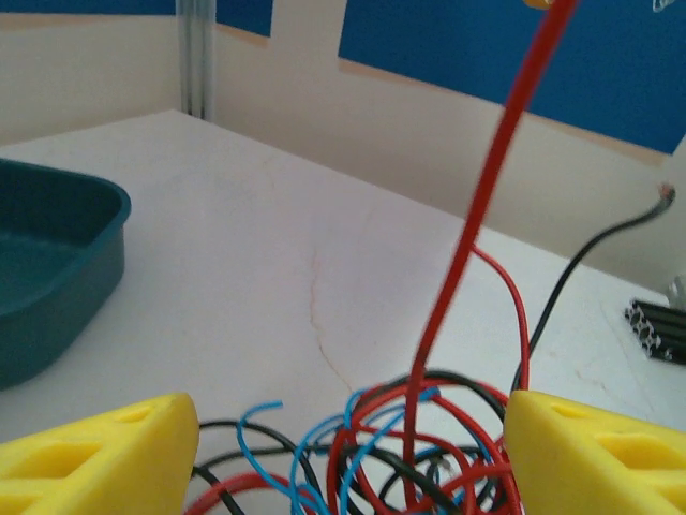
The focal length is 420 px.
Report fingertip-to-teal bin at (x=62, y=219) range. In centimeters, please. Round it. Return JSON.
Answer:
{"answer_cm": 32}
